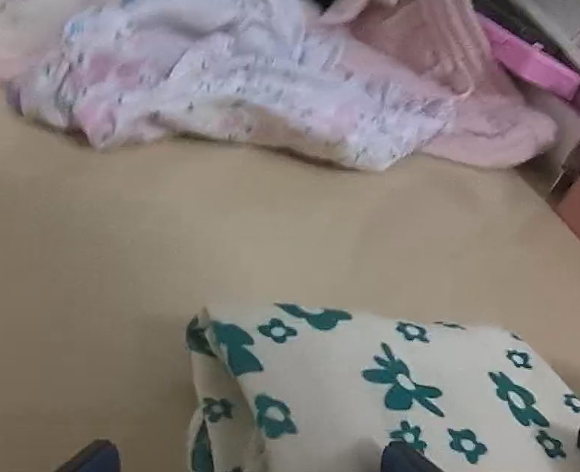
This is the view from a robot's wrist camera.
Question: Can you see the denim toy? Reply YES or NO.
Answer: NO

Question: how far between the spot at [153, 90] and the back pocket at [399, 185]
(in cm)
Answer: not in view

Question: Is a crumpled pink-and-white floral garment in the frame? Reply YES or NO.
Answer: YES

